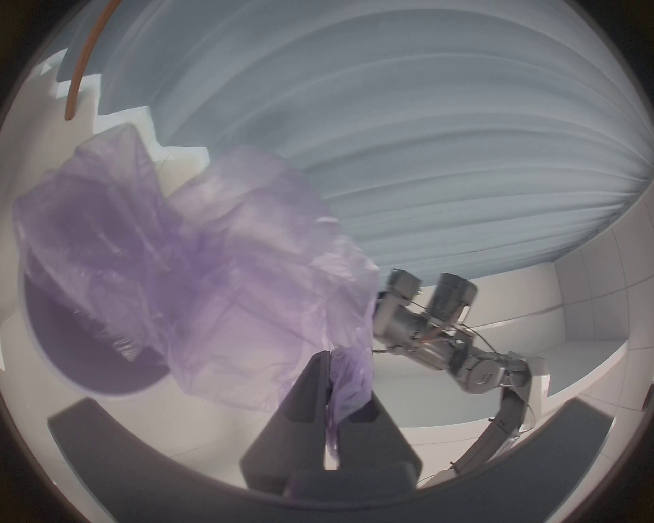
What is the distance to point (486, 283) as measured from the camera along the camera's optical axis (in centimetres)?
161.3

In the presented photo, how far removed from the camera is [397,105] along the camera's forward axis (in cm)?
25.5

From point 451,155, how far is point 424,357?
0.518m

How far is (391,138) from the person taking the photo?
15.84 inches

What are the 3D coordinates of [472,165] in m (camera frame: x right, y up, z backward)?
(0.422, 0.279, -0.380)

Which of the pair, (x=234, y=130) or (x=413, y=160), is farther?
(x=413, y=160)

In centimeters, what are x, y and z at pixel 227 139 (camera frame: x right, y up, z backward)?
(-26.2, 32.3, -36.7)

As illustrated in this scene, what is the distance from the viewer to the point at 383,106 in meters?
0.264

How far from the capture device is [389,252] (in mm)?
1010

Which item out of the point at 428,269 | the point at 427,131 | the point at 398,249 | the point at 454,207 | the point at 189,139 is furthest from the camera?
the point at 428,269

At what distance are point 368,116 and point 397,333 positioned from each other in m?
0.379

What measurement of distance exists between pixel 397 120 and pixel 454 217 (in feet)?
1.843

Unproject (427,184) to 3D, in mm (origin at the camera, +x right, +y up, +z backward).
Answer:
(349, 271, -531)

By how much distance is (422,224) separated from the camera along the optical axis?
712 millimetres

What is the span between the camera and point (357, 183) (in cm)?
48.7

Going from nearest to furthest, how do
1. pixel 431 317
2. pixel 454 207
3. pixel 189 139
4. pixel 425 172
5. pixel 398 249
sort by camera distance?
pixel 431 317 < pixel 189 139 < pixel 425 172 < pixel 454 207 < pixel 398 249

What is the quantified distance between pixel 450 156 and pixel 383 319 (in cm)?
49.9

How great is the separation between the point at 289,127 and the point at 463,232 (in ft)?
2.910

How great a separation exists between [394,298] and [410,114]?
34.0 centimetres

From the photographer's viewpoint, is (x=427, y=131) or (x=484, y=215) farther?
(x=484, y=215)

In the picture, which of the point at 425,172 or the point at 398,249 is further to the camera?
the point at 398,249

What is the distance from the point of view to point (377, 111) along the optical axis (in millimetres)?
270

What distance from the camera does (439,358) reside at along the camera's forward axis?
19.5 cm
